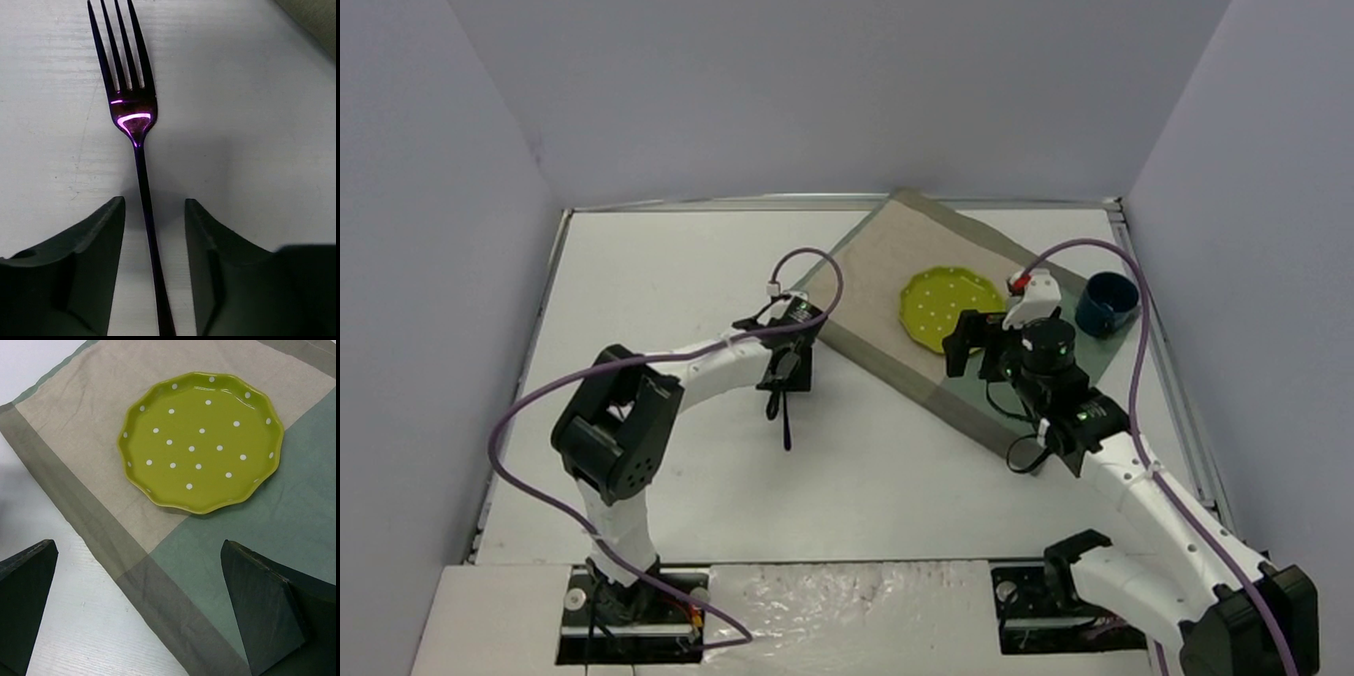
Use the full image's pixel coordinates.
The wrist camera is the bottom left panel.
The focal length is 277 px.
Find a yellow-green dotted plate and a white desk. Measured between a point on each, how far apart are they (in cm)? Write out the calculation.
Yellow-green dotted plate: pixel (200, 441), depth ≈ 34.3 cm
White desk: pixel (90, 620), depth ≈ 31.0 cm
Difference in the image plane ≈ 24.8 cm
Depth difference = 34.3 − 31.0 = 3.3 cm
Straight-line distance = √(difference in the image plane² + depth difference²) = √(24.8² + 3.3²) = 25.0 cm
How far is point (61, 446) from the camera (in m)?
0.387
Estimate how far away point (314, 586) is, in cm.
8.2
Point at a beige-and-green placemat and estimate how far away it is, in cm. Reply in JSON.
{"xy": [76, 423], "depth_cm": 39.4}
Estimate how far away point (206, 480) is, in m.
0.325
